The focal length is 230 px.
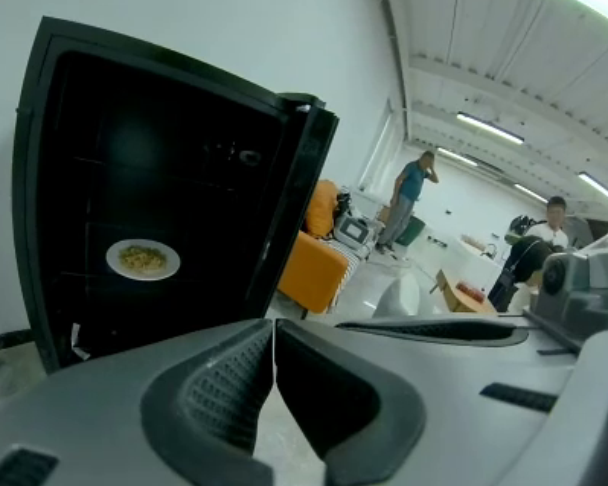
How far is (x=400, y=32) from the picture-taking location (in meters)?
2.03

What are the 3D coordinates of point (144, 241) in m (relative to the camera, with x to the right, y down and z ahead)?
(-0.392, 0.006, 0.489)

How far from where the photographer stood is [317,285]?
4.894 feet

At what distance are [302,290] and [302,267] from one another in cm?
16.6

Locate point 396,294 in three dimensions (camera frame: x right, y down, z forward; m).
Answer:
(0.537, 0.305, 1.312)

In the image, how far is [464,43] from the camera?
6.348ft

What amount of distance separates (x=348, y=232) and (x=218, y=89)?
1.96 meters

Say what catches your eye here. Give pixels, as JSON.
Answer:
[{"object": "plate", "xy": [142, 262]}]

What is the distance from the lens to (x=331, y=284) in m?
1.45

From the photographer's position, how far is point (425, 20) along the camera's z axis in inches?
72.22

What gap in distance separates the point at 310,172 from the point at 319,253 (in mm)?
1112

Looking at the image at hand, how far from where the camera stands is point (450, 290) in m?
1.97

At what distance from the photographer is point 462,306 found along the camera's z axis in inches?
68.44

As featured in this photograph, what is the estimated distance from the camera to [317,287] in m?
1.49
